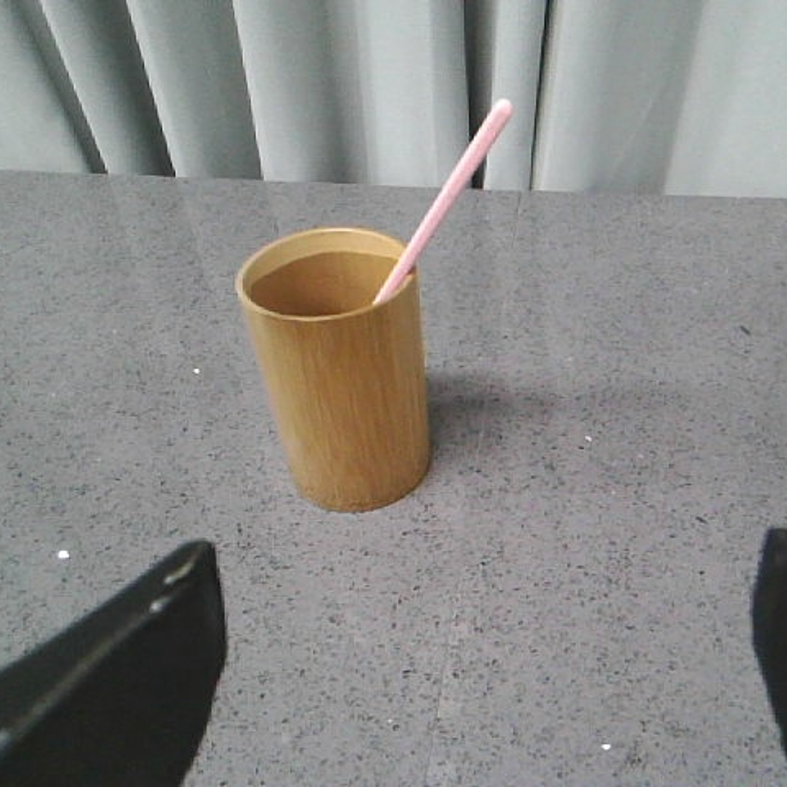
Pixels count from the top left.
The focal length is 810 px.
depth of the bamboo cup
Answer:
Estimated at 35.9 cm.
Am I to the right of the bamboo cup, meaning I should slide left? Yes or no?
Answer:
yes
